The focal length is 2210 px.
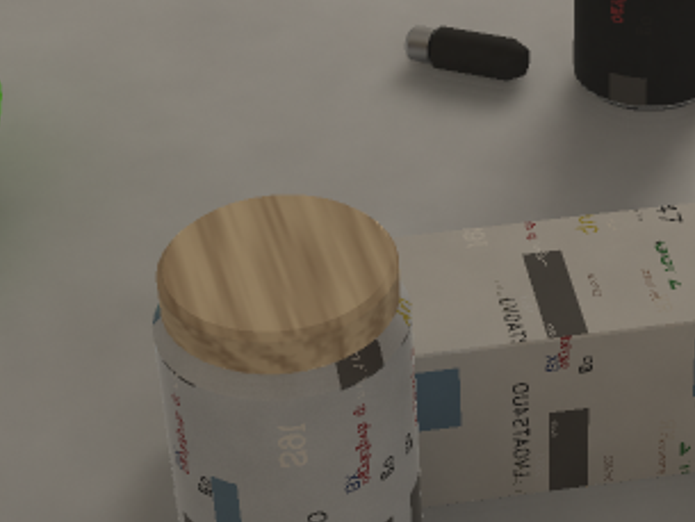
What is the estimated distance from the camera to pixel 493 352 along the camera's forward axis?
722mm

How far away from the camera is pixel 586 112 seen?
953 millimetres

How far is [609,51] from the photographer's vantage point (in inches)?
36.84

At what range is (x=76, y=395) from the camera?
0.820m

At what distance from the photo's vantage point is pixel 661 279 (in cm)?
74.5

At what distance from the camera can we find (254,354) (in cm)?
59.9

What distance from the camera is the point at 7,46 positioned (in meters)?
1.024

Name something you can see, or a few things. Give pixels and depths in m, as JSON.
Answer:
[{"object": "plug", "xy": [468, 51], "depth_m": 0.970}]

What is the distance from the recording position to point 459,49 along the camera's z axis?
0.971 meters
